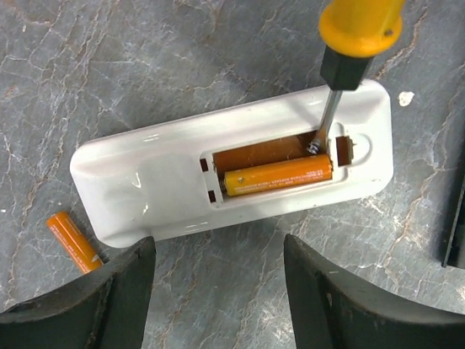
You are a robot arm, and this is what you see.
Input: Suppose wrapping paper unrolled sideways across the frame reached the orange-handled screwdriver at <352, 34> first and the white remote control at <152, 177> second. Which edge, right or left, did it start at?
Output: right
Input: If a level laser beam moves upward across the image from its bottom, which of the white remote control at <152, 177> or the orange-handled screwdriver at <352, 34> does it cross first?
Output: the white remote control
Input: Cutting away the image from the top down, is the orange-handled screwdriver at <352, 34> gone before the white remote control at <152, 177>?
Output: yes
Input: Would `dist(the orange-handled screwdriver at <352, 34>) > dist(the white remote control at <152, 177>)` evaluate to true, with dist measured from the camera?
Output: no
Input: To keep a tool well away from the white remote control at <152, 177>, on which side of the orange-handled screwdriver at <352, 34> should it wait, left or right in the image?
Output: right
